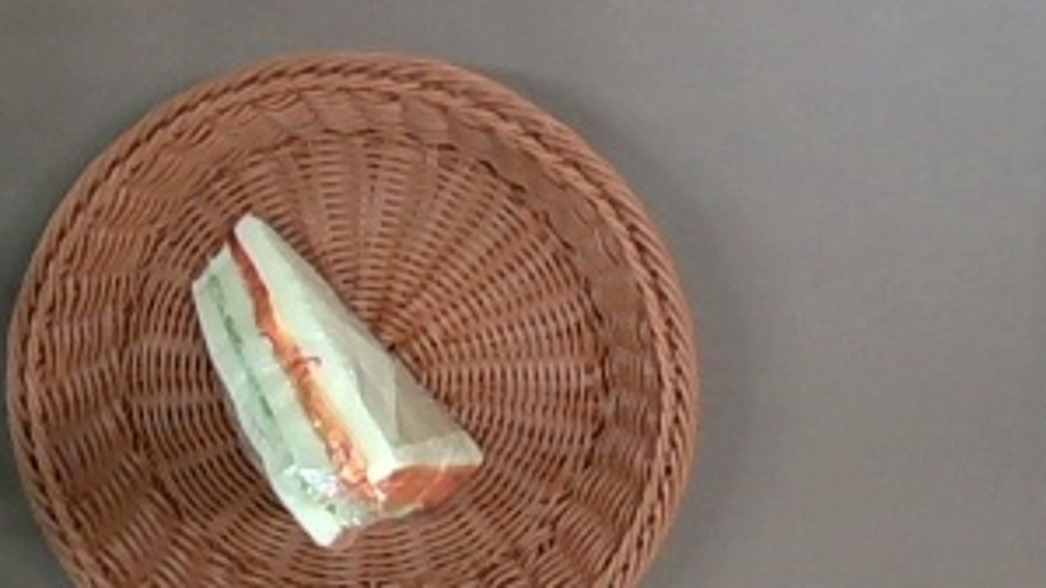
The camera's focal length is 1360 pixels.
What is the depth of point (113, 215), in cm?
58.2
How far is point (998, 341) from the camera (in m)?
0.633
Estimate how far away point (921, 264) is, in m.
0.628
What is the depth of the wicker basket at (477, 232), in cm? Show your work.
True size: about 29.0 cm
Edges: (12, 388), (694, 388)
Size in the image = 694 - 12 = 682 px
Depth = focal length * true size / size in the image = 1360 * 29.0 / 682 = 57.8 cm
